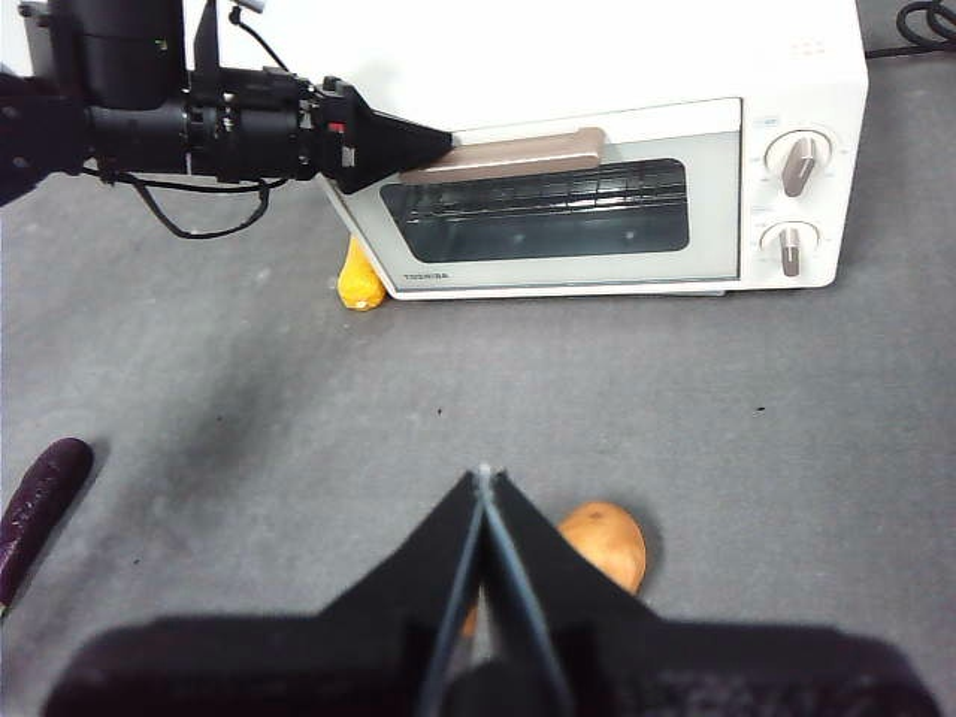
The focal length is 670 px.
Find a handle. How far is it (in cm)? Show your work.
Location: (559, 153)
Opposite edges: (410, 170), (603, 146)
Apparent span = √((603 - 410)² + (170 - 146)²) = 194 px
Physical span ≈ 12.5 cm
Distance = focal length · physical span / apparent span = 670 · 12.5 / 194 = 43.2 cm
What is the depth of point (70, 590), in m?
0.553
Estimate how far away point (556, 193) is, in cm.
47.0
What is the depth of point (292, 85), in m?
0.390
